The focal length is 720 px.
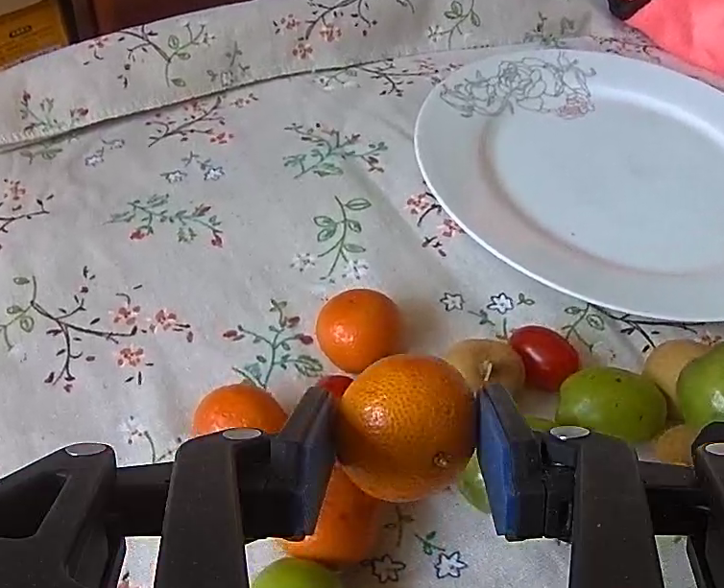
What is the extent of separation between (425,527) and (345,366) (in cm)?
6.1

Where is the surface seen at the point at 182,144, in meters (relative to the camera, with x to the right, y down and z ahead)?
(-0.090, -0.073, 0.344)

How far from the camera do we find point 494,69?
364 millimetres

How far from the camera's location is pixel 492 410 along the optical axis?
0.133 m

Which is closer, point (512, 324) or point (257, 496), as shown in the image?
point (257, 496)

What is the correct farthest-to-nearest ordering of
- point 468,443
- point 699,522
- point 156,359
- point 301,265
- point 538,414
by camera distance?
point 301,265 → point 156,359 → point 538,414 → point 468,443 → point 699,522

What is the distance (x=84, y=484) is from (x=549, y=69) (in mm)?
347

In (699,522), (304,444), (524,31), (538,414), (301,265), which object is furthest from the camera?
(524,31)

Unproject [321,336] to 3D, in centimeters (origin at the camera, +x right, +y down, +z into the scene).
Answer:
(-1.4, 1.4, 24.4)

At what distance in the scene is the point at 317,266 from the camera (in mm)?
287

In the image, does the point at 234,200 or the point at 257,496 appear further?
the point at 234,200

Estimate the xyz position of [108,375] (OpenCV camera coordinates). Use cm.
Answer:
(-9.4, 3.1, 25.3)

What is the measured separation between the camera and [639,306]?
24.7cm

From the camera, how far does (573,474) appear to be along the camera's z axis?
10.5 centimetres

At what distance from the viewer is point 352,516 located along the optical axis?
0.635ft

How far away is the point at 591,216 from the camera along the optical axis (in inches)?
11.76

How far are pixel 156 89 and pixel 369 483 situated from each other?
27.8 centimetres

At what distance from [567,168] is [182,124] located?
19.5 centimetres

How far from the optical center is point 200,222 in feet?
0.987

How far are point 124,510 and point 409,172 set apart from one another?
24.9cm

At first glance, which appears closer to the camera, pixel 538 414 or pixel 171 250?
pixel 538 414

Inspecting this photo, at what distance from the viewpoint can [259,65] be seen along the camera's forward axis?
1.222 ft

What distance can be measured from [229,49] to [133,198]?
0.341 feet
